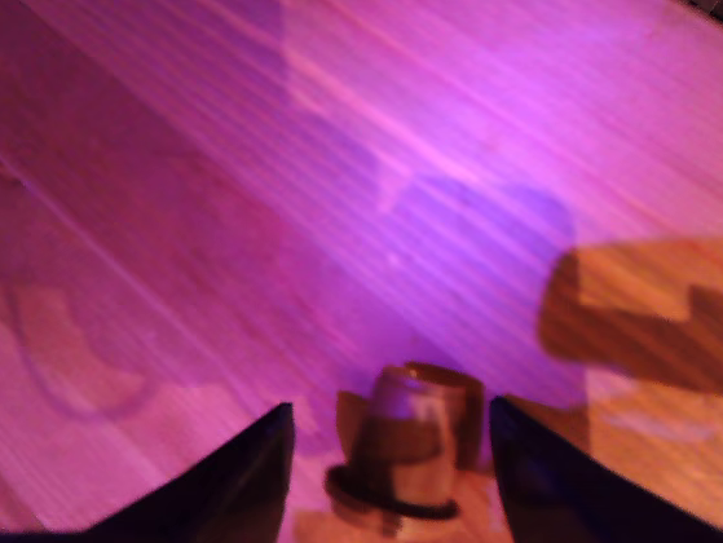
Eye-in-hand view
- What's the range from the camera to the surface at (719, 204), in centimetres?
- 11.6 centimetres
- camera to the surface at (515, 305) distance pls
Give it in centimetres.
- 13.2 centimetres
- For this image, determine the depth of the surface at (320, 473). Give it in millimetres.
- 155 millimetres
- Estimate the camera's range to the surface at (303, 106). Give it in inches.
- 5.8 inches
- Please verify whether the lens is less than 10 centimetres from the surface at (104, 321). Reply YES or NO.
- NO
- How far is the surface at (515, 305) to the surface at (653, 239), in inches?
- 1.2 inches
